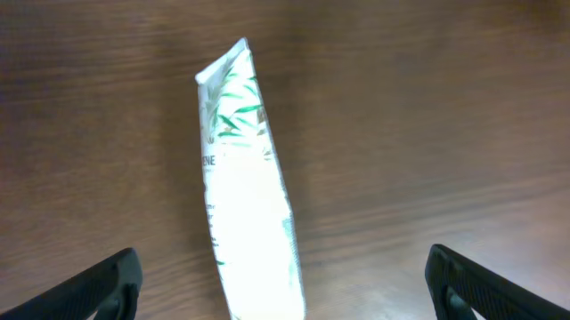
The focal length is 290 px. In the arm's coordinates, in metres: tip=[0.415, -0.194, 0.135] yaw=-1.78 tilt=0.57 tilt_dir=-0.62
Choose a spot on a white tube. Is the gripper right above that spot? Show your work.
White tube: at (248, 207)
Where the gripper would land: (248, 223)
Gap right in the picture ≈ -0.001 m
Gap up in the picture ≈ 0.009 m
Picture right, in the arm's axes = (cos(yaw), sin(yaw)) = (cos(-1.78), sin(-1.78)) = (-0.208, -0.978)
Picture up, in the arm's axes = (-sin(yaw), cos(yaw)) = (0.978, -0.208)
Move = gap right × picture right + gap up × picture up = -0.001 × (-0.208, -0.978) + 0.009 × (0.978, -0.208) = (0.009, -0.001) m
New position = tip + move = (0.415, -0.194) + (0.009, -0.001) = (0.424, -0.195) m
Distance to move = √(0.009² + (-0.001)²) = 0.009 m
Lined up (within 0.02 m)? 0.009 < 0.02, so yes
